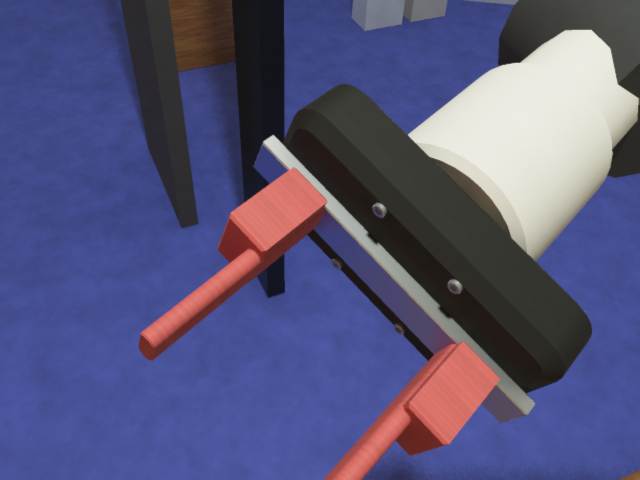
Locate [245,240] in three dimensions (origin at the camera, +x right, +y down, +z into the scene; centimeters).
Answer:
(-2.3, 0.0, 20.1)

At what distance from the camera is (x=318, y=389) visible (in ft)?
3.98

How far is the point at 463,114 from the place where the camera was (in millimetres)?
230

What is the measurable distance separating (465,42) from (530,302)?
2175 mm

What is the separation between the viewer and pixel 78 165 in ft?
5.44

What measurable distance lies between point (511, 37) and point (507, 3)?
2.35 m

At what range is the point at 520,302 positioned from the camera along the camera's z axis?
0.20 meters

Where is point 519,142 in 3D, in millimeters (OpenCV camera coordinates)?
(69, -34, 220)

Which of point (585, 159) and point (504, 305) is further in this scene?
point (585, 159)

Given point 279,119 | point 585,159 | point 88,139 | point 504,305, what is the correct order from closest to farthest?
1. point 504,305
2. point 585,159
3. point 279,119
4. point 88,139

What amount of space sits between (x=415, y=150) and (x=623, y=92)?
0.368ft

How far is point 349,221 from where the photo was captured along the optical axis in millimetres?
217

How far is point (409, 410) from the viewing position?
19.0 centimetres

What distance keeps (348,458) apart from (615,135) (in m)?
0.17

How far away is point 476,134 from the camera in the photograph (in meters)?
0.22

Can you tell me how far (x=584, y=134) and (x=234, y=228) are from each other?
0.438 feet

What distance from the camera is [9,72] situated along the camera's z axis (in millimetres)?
1963

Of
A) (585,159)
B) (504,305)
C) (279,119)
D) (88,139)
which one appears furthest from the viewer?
(88,139)

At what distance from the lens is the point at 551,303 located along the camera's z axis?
0.657 feet

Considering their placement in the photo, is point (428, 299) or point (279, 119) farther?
point (279, 119)

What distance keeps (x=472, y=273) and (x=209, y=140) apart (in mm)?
1622

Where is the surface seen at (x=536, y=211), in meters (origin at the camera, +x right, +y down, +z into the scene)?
(0.073, -0.010, 0.216)

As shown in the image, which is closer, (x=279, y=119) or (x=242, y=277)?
(x=242, y=277)
